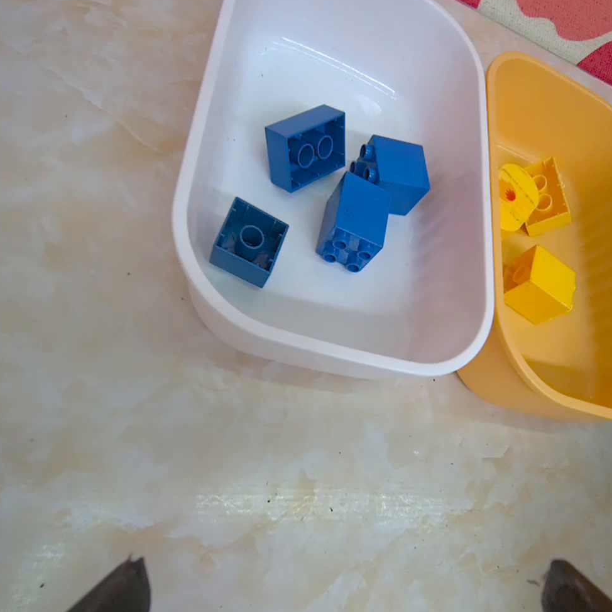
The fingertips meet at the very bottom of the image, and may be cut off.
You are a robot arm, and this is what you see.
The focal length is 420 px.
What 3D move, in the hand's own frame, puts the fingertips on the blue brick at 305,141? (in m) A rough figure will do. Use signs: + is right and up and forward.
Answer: -0.02, 0.07, 0.21
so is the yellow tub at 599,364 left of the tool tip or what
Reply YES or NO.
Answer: NO.
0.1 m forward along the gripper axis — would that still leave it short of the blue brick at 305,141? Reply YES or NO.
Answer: YES.
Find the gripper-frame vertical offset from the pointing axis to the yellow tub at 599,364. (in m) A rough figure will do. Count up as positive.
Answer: -0.08
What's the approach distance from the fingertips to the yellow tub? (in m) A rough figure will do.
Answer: 0.22
